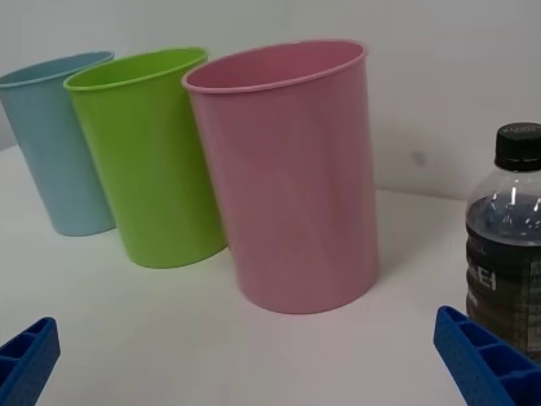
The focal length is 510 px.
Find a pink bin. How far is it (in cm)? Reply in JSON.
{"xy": [289, 173], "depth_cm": 41.8}
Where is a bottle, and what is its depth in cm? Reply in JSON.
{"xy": [518, 247], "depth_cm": 31.8}
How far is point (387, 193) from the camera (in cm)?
66.2
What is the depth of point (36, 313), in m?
0.559
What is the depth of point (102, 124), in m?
0.518
